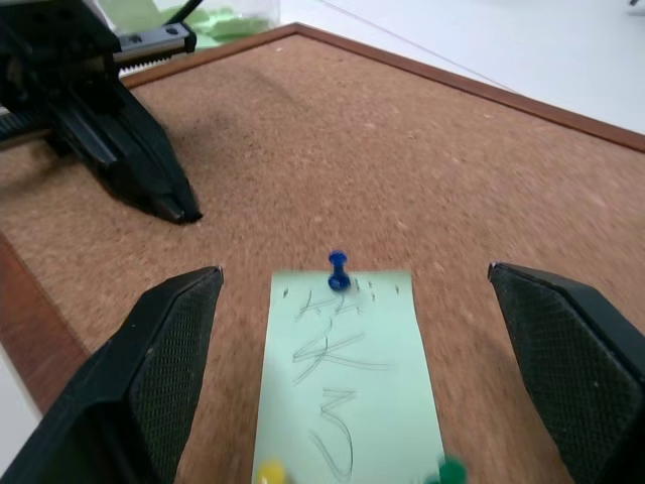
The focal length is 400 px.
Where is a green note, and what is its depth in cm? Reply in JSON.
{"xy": [348, 412], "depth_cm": 11.3}
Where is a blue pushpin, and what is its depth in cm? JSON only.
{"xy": [339, 279], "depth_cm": 14.2}
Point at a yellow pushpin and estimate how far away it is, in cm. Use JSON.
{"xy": [276, 469], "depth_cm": 9.0}
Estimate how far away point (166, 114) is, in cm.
23.7
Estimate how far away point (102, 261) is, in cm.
15.3
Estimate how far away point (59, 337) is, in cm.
12.7
